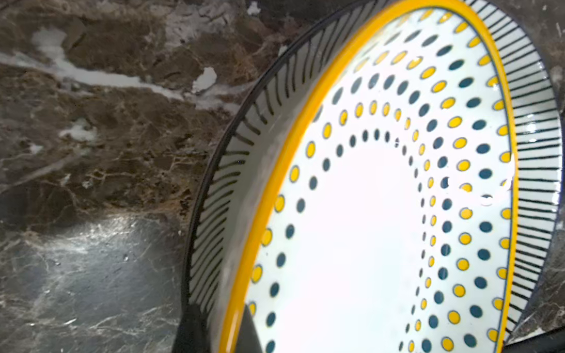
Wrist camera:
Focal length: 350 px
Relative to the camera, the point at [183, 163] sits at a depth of 147 mm.
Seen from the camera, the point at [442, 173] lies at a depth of 205 mm.
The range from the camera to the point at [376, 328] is 187 mm.
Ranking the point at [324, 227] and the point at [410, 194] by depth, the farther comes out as the point at [410, 194].
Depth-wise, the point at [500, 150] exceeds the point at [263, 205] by 127 mm.
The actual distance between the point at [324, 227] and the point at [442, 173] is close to 91 mm.
